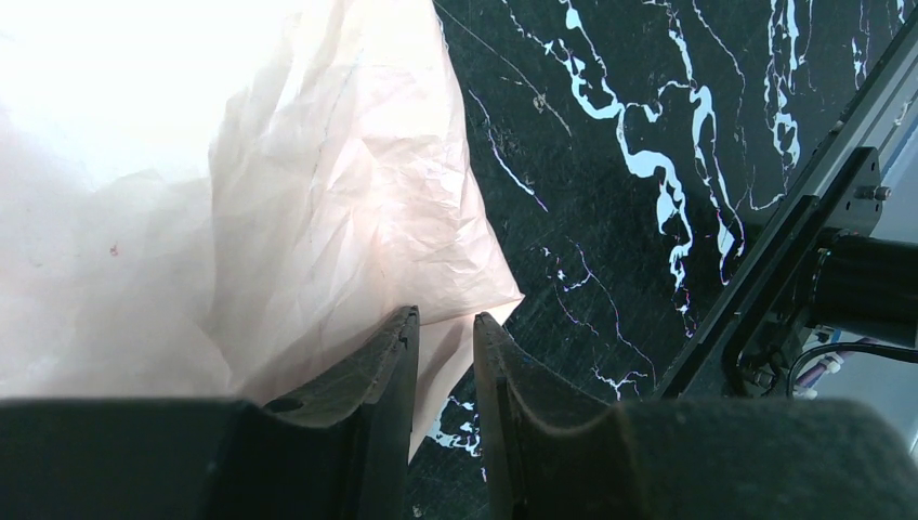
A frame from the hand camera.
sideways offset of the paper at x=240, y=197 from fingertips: Left: 0.05 metres.
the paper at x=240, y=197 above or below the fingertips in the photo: Above.
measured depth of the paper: 0.11 metres.
